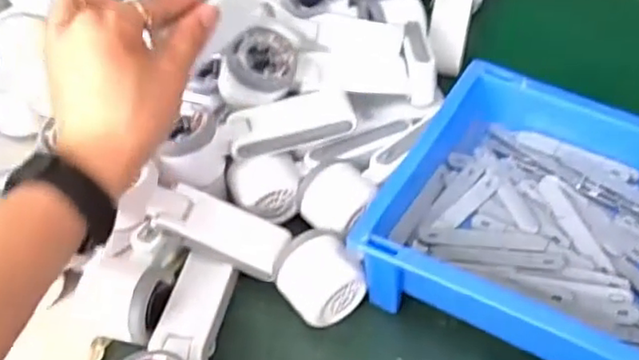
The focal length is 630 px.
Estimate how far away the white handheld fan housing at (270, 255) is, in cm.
48.5
